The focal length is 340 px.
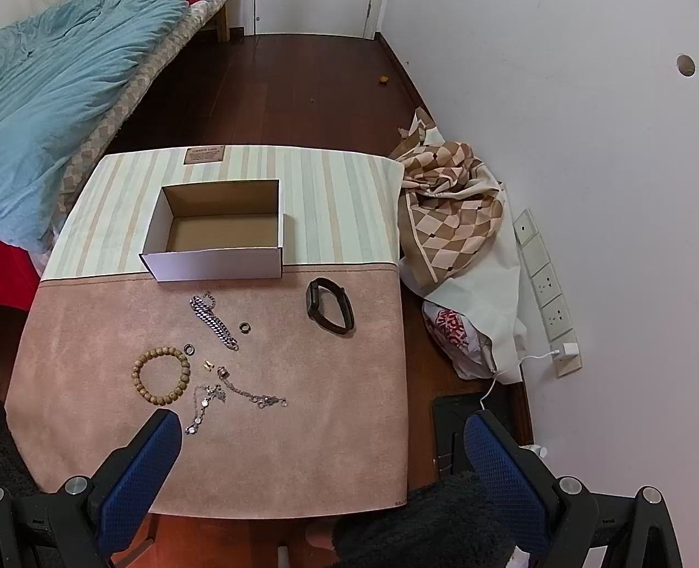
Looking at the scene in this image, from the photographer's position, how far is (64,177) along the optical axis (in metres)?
0.488

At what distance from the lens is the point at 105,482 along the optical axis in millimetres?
56

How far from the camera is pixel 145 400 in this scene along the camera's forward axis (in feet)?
1.106

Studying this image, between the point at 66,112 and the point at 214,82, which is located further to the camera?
the point at 214,82

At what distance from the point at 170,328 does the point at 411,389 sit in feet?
2.101

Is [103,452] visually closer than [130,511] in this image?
No

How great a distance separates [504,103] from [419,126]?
0.304 meters

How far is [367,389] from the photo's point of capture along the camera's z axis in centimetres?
39.4

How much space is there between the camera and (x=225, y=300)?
0.421 metres

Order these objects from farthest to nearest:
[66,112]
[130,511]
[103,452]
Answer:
[66,112]
[103,452]
[130,511]

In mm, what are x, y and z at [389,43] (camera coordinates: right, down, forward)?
(299, -1600, 1831)

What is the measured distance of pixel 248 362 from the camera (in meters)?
0.386

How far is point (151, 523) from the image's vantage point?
558mm

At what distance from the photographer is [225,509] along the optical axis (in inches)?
11.61

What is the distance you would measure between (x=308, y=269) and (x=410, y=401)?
53.1 cm

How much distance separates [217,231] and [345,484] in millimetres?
385

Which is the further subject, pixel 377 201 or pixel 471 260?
pixel 471 260

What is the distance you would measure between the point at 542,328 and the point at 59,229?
3.667 ft

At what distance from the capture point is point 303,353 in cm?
40.3

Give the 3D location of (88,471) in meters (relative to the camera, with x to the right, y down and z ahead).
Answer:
(-0.316, 0.223, 0.274)

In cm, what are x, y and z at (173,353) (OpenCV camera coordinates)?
(-21.6, 8.3, 37.1)

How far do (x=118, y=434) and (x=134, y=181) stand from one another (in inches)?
17.03

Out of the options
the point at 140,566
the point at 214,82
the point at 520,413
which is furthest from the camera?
the point at 214,82
